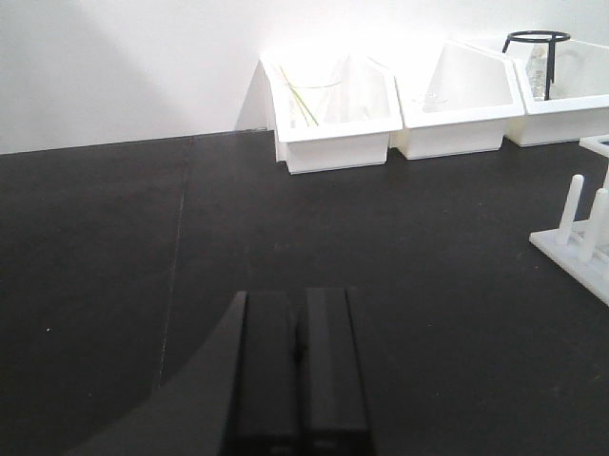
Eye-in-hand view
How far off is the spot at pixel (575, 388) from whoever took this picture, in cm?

29.4cm.

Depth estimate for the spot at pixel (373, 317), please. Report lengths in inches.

14.3in.

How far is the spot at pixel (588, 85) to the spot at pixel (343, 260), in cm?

50.5cm.

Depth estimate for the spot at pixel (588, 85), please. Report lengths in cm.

67.9cm.

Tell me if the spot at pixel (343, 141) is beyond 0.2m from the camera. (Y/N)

Y.

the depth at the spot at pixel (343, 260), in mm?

431mm.

